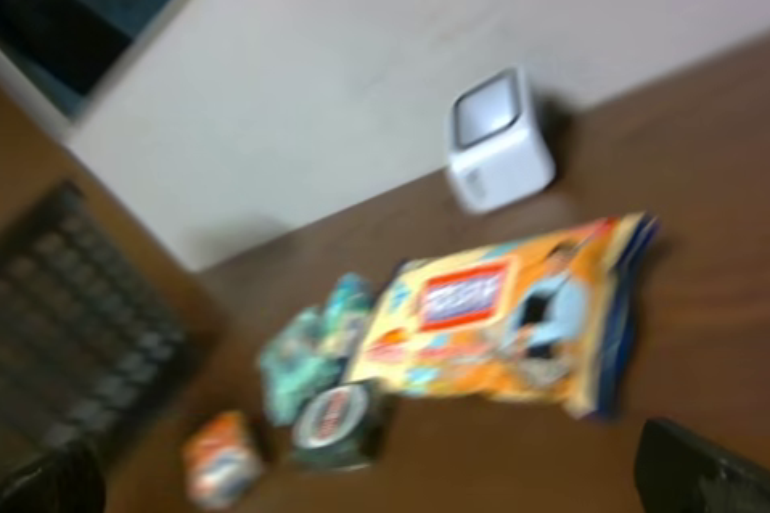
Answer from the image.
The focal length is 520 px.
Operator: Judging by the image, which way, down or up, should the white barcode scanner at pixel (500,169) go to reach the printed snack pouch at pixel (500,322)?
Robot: Down
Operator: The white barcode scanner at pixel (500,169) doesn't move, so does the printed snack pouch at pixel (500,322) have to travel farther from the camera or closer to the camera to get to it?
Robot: Farther
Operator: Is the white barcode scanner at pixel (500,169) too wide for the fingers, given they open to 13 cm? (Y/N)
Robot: N
